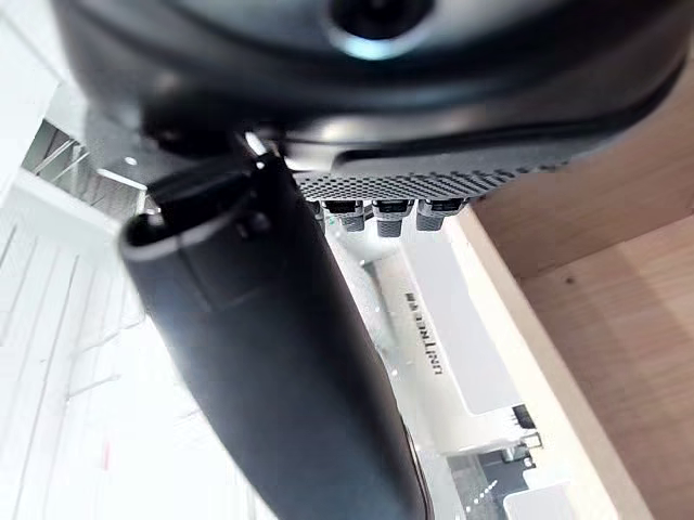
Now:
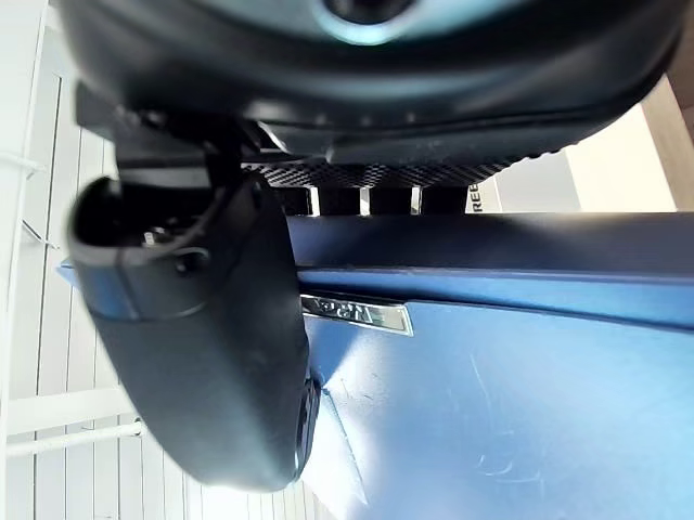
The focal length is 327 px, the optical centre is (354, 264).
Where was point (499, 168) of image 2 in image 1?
on the gripper
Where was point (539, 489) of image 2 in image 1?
out of view
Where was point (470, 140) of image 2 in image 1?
on the gripper
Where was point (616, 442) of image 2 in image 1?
out of view
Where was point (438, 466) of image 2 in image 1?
out of view
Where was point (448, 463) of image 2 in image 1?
out of view
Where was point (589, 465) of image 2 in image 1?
out of view
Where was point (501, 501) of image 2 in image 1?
out of view
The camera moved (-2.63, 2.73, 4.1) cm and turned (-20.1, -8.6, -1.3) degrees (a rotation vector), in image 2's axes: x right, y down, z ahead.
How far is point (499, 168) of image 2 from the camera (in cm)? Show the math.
In image 1: it moves with the camera, so can't triangulate
Depth ≈ 7.0 cm
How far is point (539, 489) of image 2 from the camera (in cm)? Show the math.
In image 1: out of view, so can't triangulate
Depth ≈ 8.2 cm
